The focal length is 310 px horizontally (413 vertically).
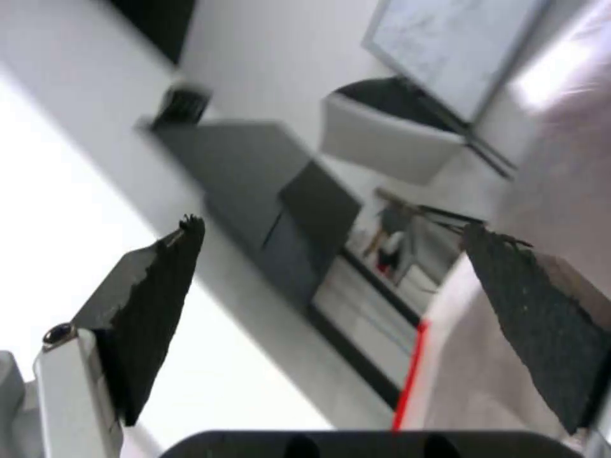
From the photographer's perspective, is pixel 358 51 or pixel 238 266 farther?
pixel 358 51

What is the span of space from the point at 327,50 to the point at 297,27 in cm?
31.6

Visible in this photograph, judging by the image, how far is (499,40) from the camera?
7.392ft

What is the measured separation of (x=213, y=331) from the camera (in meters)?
0.920

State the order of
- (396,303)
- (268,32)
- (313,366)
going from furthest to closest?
1. (268,32)
2. (396,303)
3. (313,366)

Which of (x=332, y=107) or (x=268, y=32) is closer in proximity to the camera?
(x=332, y=107)

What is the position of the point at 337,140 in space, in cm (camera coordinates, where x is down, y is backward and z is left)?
(-37.6, -176.1, -17.4)

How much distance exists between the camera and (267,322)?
94.5cm

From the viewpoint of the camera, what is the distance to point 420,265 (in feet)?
6.290

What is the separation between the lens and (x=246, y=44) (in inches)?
115.44

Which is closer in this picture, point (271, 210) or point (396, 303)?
point (271, 210)

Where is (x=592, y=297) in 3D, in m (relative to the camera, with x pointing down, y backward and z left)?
(0.013, -0.078, -0.072)

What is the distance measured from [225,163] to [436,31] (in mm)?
2125

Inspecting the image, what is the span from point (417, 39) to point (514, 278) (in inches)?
106.36

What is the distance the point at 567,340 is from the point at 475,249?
0.042m

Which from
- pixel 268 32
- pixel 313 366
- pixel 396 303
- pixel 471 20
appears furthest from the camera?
pixel 268 32

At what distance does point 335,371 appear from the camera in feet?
3.158

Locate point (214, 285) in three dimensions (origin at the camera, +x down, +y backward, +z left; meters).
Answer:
(0.127, -0.928, 0.278)

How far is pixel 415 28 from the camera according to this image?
2.402 metres

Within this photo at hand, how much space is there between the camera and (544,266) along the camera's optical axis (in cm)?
8.8

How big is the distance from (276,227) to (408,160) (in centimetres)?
109.9

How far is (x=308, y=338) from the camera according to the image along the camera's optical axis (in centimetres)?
99.0

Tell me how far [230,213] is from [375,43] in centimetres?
215.6
